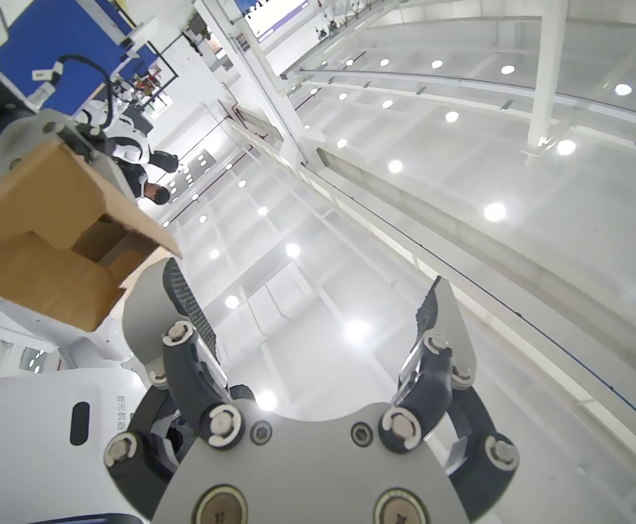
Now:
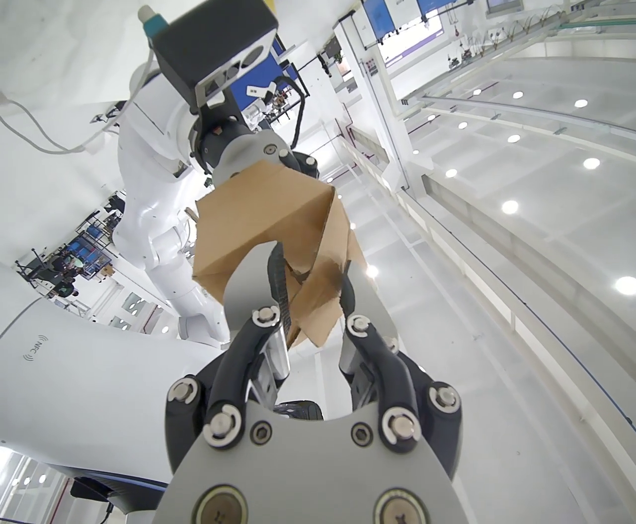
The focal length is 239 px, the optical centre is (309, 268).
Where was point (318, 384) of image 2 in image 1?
[272, 373]
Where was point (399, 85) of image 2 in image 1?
[276, 60]
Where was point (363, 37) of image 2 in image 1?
[227, 11]
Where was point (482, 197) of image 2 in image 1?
[371, 161]
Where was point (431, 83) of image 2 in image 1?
[305, 56]
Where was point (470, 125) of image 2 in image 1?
[349, 95]
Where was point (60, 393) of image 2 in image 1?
out of view
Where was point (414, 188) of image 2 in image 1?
[312, 162]
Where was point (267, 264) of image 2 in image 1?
moved
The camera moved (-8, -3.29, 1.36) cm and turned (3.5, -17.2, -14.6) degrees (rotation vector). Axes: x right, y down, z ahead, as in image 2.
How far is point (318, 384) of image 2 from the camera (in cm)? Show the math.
Same point in image 1: (272, 373)
Lens distortion: small
Corrected for the turn = (272, 373) rotated by (-3.5, 17.2, 14.6) degrees = (316, 385)
Disparity in x = 316 - 318 = -2 px, too small to triangulate
Estimated depth ≈ 477.9 cm
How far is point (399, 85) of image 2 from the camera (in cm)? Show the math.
Same point in image 1: (276, 60)
Lens distortion: too large to triangulate
Estimated depth ≈ 580.9 cm
